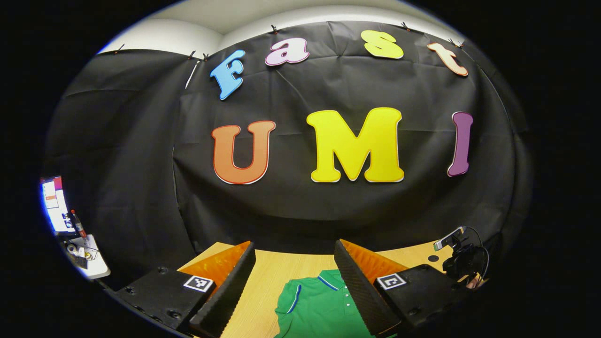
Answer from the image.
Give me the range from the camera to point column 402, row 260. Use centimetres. 35.7 cm
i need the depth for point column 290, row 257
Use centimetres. 45.9 cm
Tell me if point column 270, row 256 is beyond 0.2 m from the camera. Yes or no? yes
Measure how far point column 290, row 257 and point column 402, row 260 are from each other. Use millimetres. 420 mm
